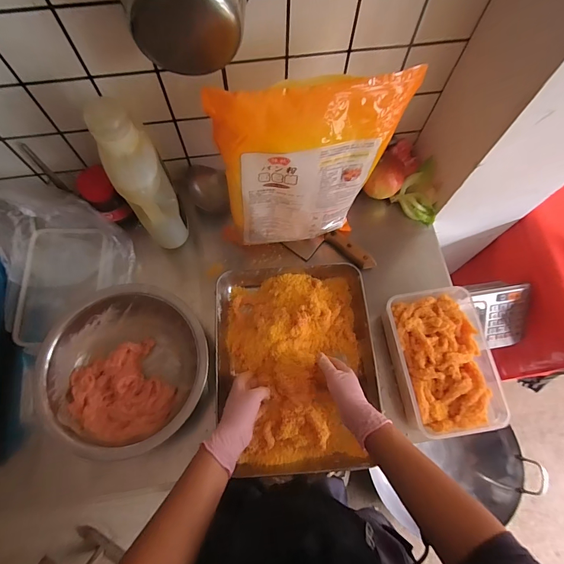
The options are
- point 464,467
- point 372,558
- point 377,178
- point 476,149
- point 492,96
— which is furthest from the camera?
point 464,467

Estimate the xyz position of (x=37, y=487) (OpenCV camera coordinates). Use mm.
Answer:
(-1055, 886, 1529)

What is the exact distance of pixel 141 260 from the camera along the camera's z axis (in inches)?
30.20

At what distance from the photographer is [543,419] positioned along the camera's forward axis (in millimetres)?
1416

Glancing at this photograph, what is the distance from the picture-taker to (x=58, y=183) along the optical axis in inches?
28.07

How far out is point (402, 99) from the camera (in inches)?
19.17

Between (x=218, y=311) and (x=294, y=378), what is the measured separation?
0.613ft

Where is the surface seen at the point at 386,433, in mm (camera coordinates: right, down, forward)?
(144, 209, 489)

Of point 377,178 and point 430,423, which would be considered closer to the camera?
point 430,423

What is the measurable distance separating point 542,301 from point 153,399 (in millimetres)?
891

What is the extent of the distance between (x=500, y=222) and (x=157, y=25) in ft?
2.741

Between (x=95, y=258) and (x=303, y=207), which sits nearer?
(x=303, y=207)

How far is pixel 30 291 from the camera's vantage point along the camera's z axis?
0.713m

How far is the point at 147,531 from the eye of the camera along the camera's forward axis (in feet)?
1.326

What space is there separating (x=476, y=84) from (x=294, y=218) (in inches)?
14.52

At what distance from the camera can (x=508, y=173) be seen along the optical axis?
29.95 inches

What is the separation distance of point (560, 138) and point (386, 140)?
377 mm

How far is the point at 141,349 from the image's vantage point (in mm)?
666

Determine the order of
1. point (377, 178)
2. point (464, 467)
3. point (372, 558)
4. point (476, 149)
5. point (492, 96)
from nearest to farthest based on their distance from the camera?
1. point (372, 558)
2. point (492, 96)
3. point (476, 149)
4. point (377, 178)
5. point (464, 467)

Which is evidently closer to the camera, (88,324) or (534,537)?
(88,324)

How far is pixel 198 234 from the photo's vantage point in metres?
0.841

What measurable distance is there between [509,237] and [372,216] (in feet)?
1.240

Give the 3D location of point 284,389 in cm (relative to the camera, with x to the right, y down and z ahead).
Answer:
(0.4, 18.6, 61.4)
